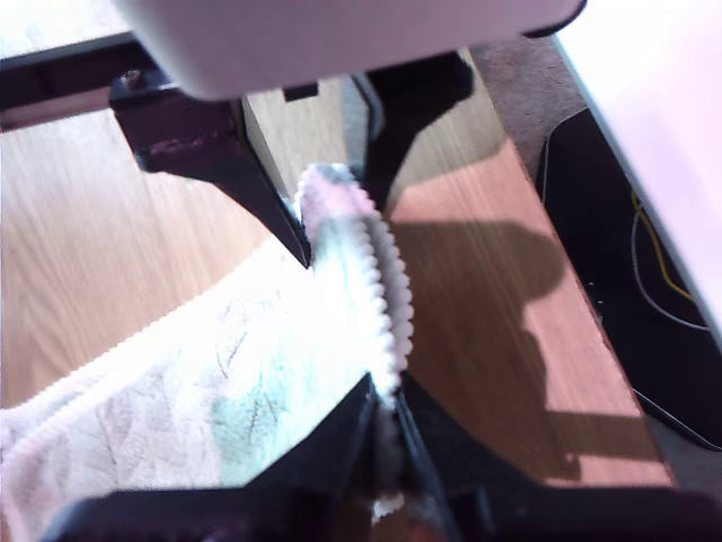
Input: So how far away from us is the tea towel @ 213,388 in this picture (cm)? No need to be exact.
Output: 24
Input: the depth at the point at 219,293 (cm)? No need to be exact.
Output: 25
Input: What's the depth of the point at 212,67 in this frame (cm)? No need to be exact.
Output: 6
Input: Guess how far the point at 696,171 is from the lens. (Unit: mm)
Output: 174
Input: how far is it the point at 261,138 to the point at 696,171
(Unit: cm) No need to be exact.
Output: 15
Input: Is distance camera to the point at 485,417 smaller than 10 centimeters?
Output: No
